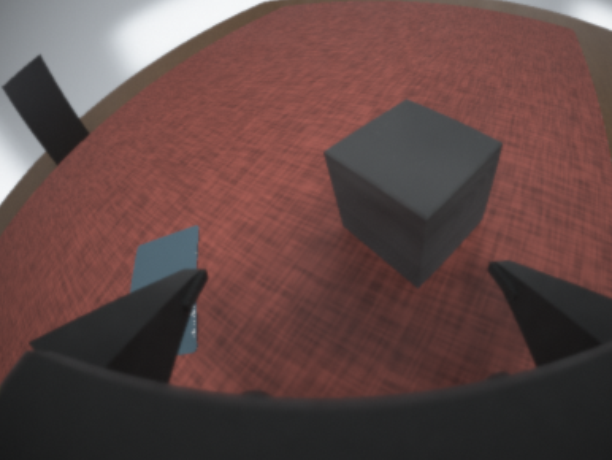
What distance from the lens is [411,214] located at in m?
0.097

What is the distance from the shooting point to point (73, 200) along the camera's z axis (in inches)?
10.98

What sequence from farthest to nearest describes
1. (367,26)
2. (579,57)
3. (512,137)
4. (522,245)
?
1. (367,26)
2. (579,57)
3. (512,137)
4. (522,245)

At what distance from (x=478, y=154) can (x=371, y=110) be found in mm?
143

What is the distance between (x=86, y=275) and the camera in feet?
0.650

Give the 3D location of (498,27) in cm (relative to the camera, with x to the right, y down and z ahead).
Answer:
(26.8, -28.6, 30.0)

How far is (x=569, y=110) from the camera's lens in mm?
174

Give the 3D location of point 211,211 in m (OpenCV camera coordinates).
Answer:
(-0.064, -0.012, 0.200)

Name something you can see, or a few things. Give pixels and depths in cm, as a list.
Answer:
- cube [413,186]: 10.0 cm

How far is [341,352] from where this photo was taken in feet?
0.408

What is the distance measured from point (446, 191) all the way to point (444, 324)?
0.061 meters

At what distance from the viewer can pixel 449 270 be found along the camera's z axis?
0.133 meters

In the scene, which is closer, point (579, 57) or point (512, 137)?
point (512, 137)

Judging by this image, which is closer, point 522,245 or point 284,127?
point 522,245

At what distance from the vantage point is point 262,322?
143mm

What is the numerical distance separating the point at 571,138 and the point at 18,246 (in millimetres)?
588

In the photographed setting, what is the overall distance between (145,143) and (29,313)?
0.711 ft

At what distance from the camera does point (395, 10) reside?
40.6 cm
